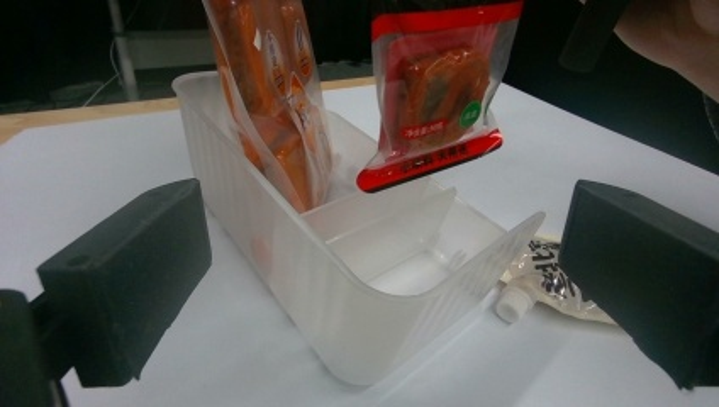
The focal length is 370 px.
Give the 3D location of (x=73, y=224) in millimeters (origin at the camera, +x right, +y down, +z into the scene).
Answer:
(-202, 15, 258)

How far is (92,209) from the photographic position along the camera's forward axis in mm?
273

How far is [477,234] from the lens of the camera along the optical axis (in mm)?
257

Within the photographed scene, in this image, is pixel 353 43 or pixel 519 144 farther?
pixel 353 43

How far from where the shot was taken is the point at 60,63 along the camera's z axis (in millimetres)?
1682

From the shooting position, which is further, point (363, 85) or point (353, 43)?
point (353, 43)

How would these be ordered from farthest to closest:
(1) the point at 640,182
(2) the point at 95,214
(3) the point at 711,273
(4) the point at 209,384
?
(1) the point at 640,182
(2) the point at 95,214
(4) the point at 209,384
(3) the point at 711,273

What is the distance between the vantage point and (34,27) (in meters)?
1.558

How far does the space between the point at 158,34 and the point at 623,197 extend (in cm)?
189.8

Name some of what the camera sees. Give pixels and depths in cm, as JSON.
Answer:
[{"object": "hanging pouch", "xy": [436, 94], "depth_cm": 18.5}, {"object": "bin", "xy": [365, 297], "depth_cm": 13.8}]

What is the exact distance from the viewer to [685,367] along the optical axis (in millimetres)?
58

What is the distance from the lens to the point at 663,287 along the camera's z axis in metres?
0.061

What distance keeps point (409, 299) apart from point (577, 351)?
0.577ft

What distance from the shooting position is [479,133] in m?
0.222

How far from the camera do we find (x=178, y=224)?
0.077 m

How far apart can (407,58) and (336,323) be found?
0.124 meters

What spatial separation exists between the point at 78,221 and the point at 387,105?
0.237m

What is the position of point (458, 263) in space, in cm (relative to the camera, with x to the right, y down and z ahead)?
(7.4, 4.5, 27.4)
